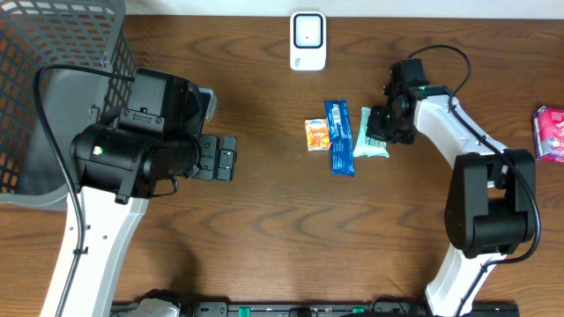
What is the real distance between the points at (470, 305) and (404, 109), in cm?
33.6
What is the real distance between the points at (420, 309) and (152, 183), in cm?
52.6
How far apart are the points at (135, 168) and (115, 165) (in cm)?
1.9
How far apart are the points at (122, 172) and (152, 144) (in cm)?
4.1
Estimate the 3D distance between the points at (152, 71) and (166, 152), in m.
0.092
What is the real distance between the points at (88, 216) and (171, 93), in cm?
16.3
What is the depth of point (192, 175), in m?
0.569
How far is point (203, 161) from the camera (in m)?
0.564
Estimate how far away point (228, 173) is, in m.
0.578
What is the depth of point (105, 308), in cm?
40.5
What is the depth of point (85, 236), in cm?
38.2
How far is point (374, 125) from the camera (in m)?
0.850
